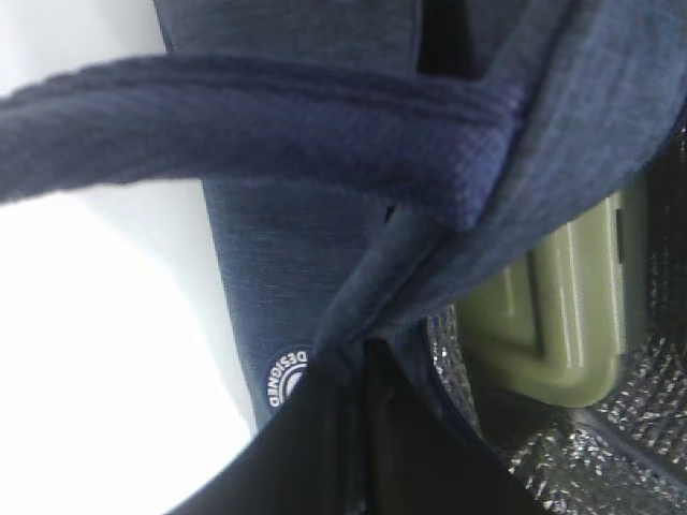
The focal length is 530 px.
is the spot at pixel (70, 398) behind the spot at pixel (252, 476) depth-wise
True or false?
True
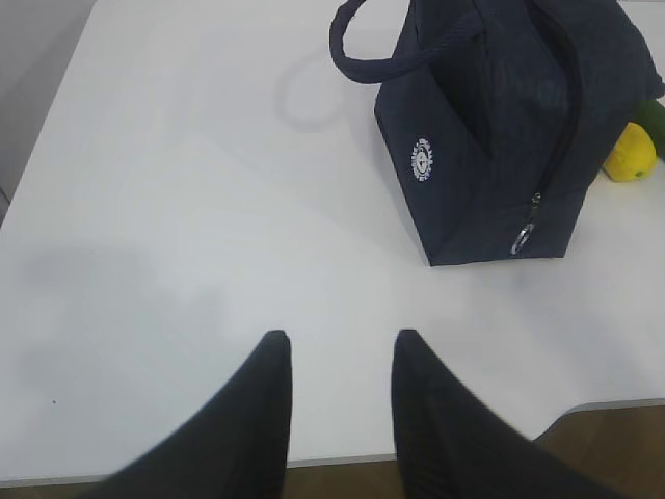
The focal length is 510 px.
is the spot at pixel (374, 79) behind the spot at pixel (399, 212) depth-wise
True or false?
False
